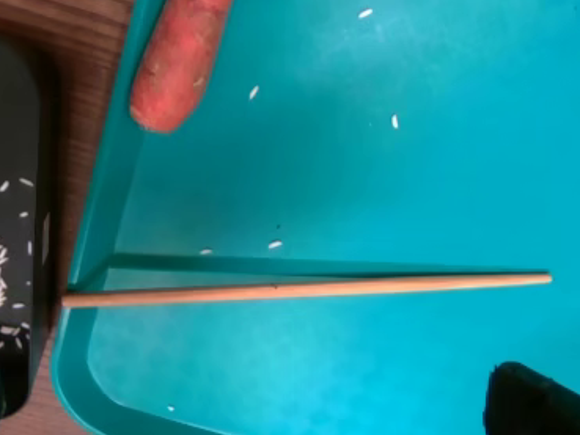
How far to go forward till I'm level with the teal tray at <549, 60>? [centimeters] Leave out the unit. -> 15.2
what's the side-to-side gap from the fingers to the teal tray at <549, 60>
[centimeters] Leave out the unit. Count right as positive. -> 13.1
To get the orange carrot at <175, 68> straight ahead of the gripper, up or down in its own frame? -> up
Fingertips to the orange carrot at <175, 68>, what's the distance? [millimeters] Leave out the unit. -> 137
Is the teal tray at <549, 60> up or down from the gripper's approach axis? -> up
